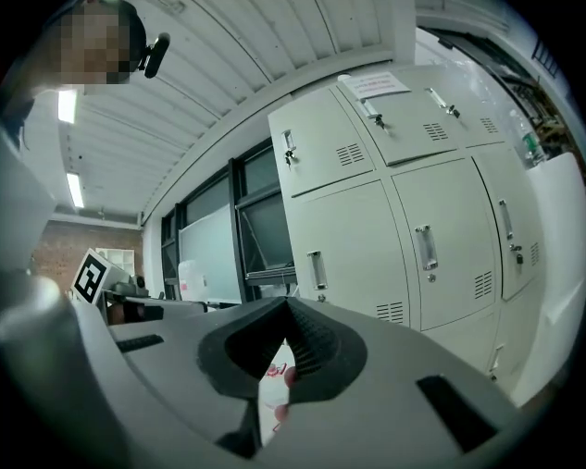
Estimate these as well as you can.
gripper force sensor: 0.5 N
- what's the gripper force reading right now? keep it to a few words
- 0.5 N
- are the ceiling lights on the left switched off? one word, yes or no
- No
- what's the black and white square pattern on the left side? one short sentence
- It looks like a fiducial marker.
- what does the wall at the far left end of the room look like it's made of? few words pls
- Brick
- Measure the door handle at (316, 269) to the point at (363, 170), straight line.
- 0.304 m
